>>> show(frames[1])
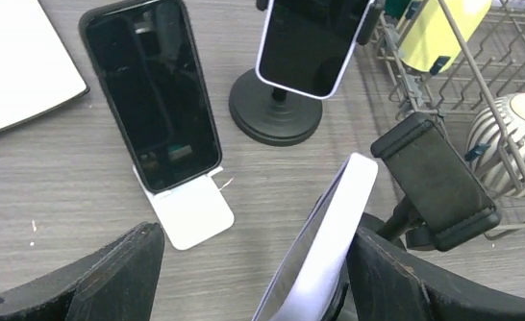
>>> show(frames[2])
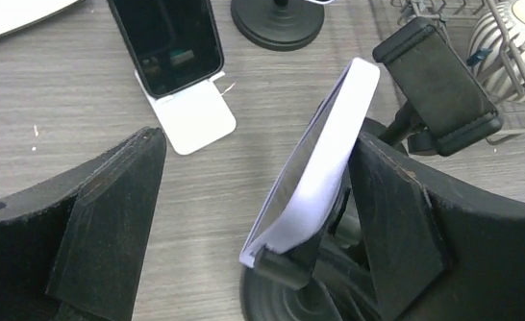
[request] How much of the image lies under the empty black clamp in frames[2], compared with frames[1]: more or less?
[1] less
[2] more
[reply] 2
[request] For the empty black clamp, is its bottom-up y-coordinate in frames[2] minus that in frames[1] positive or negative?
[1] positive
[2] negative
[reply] 1
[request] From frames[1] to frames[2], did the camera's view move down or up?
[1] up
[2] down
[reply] 2
